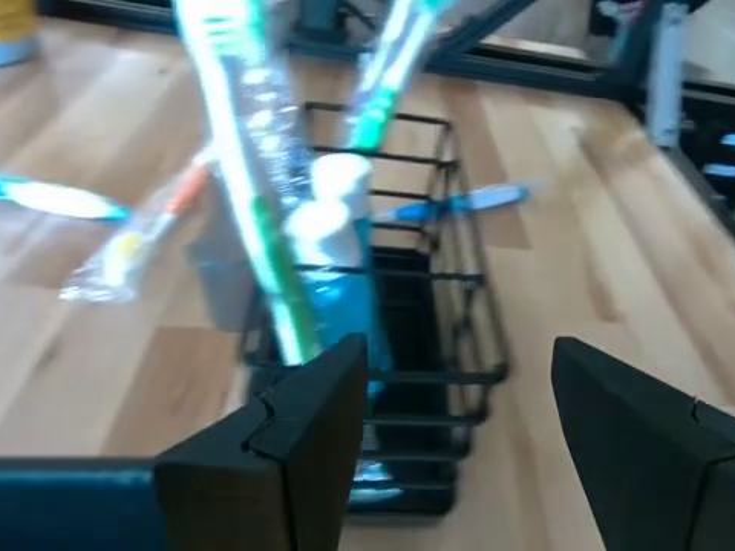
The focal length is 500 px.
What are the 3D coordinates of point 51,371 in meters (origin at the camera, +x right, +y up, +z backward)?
(-0.143, -0.044, -0.238)

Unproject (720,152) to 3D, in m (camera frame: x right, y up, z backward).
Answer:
(0.451, 0.158, -0.590)

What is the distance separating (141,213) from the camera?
32.7cm

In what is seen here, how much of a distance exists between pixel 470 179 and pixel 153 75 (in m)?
0.309

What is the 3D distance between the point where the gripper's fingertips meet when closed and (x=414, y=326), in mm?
165

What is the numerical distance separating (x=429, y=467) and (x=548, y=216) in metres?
0.248

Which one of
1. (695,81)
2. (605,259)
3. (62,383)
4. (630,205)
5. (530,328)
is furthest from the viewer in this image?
(695,81)

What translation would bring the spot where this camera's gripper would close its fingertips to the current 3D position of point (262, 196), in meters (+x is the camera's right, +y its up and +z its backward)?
(-0.049, 0.042, -0.033)

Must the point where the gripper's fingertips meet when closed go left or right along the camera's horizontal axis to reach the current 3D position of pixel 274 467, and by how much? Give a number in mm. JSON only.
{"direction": "left", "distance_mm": 31}

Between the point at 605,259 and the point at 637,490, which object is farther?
the point at 605,259

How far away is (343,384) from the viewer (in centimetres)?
8.3

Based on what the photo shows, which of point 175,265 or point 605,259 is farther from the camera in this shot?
point 605,259

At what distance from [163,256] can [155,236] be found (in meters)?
0.015

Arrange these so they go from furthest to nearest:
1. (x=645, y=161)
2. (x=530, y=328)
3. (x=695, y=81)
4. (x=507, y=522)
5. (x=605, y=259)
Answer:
1. (x=695, y=81)
2. (x=645, y=161)
3. (x=605, y=259)
4. (x=530, y=328)
5. (x=507, y=522)

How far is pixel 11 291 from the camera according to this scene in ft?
0.890

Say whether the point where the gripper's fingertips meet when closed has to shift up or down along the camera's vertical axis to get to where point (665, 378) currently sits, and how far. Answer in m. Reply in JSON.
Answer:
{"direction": "down", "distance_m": 0.039}

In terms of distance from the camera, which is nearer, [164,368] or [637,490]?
[637,490]

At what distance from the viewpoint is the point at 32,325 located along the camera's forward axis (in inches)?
10.09

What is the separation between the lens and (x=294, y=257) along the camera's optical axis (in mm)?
164

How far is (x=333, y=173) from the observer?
196mm

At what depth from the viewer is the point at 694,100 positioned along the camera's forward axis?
558 mm

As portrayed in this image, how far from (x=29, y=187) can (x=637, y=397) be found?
0.356 meters

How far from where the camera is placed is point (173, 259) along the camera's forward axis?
0.301 m

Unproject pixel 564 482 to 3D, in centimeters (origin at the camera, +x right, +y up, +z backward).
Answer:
(9.0, -9.5, -21.7)

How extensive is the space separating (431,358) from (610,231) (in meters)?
0.207

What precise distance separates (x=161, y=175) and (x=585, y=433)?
345mm

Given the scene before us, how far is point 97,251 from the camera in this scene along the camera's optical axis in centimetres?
29.7
